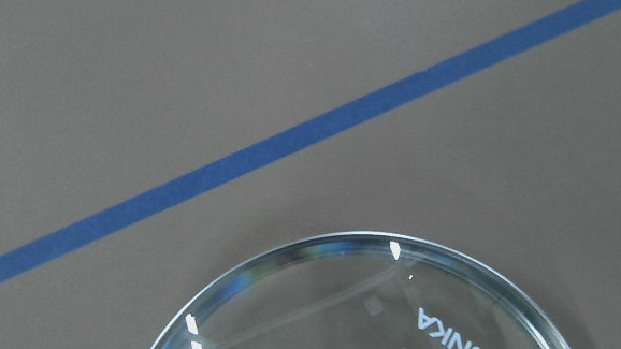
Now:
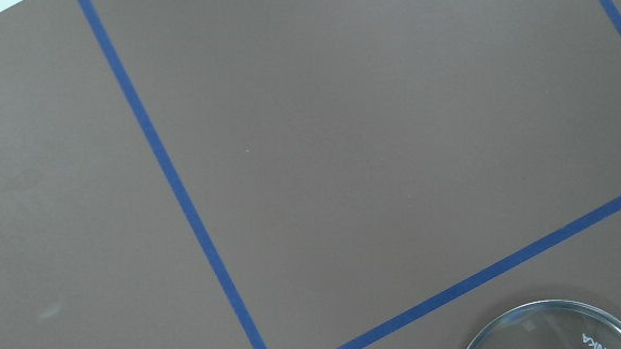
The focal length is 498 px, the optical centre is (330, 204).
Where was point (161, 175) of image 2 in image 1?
out of view
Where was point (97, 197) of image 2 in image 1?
out of view
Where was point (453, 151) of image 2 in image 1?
out of view
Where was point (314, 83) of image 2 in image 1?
out of view
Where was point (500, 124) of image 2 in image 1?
out of view
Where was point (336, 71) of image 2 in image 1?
out of view
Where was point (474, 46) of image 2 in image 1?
out of view
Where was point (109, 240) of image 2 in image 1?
out of view
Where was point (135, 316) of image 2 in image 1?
out of view
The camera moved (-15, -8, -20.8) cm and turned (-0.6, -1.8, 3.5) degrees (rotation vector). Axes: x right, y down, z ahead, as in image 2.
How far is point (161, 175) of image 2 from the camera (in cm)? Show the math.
Match in image 1: out of view, so can't triangulate
Depth ≈ 42.9 cm
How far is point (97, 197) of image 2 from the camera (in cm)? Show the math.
Match in image 1: out of view, so can't triangulate
Depth ≈ 42.9 cm
